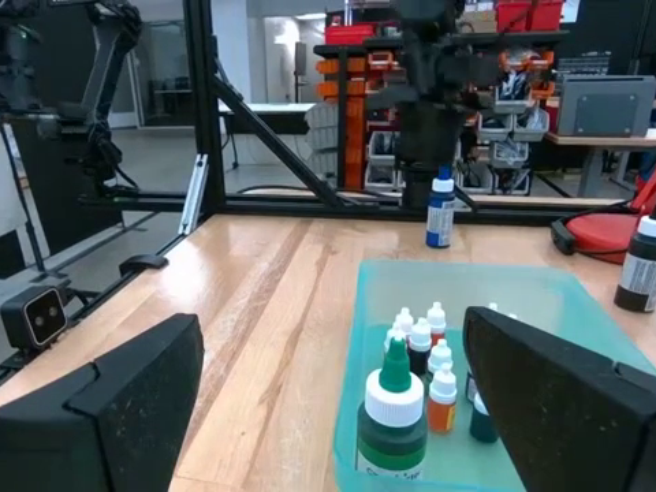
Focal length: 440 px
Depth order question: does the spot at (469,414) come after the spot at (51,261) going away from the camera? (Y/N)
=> N.
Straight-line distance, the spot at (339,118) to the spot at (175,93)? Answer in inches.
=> 103.0
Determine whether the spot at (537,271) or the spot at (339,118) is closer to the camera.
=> spot at (537,271)
